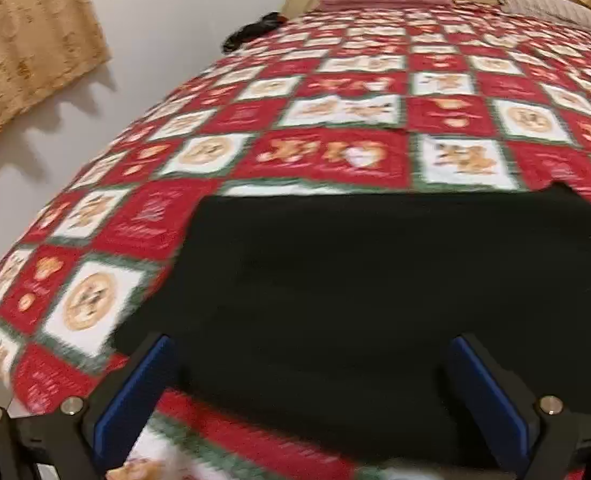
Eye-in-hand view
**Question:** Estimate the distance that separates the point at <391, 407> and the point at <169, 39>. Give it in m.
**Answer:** Around 1.876 metres.

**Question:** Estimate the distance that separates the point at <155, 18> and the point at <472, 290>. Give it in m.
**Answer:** Around 1.820 metres.

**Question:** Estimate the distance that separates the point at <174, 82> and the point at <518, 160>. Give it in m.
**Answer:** Around 1.736 metres.

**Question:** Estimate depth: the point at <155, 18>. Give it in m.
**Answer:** 1.289 metres, roughly.

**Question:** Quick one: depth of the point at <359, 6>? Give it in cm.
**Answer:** It's roughly 108.3 centimetres from the lens.

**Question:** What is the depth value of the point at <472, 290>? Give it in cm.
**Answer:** The camera is 13.5 centimetres from the point at <472, 290>.

